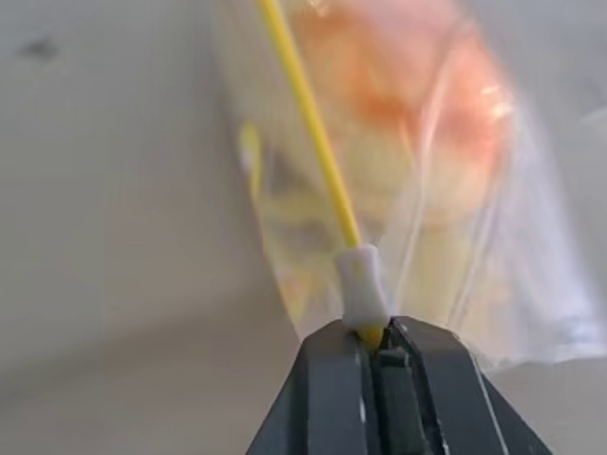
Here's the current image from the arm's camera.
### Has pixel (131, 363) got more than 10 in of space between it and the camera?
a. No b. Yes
a. No

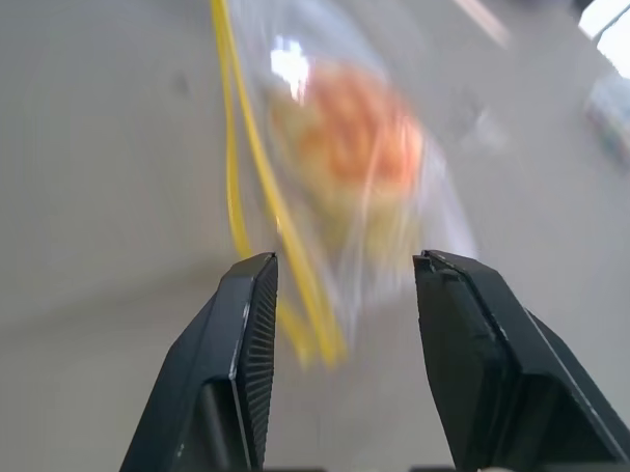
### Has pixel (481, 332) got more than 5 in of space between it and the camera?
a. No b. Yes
a. No

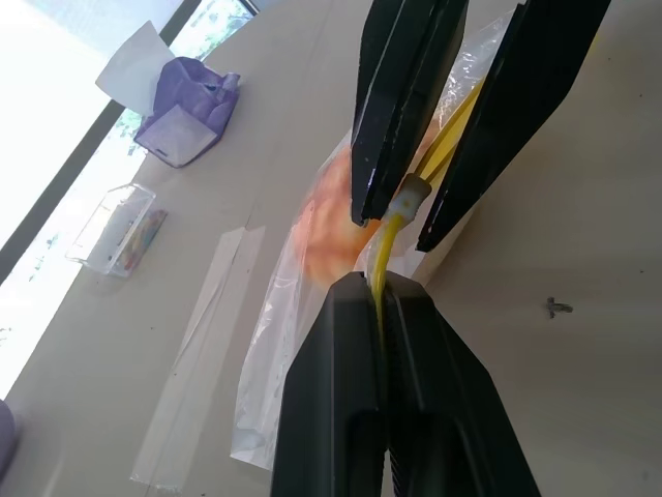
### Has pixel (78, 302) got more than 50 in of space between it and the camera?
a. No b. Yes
a. No

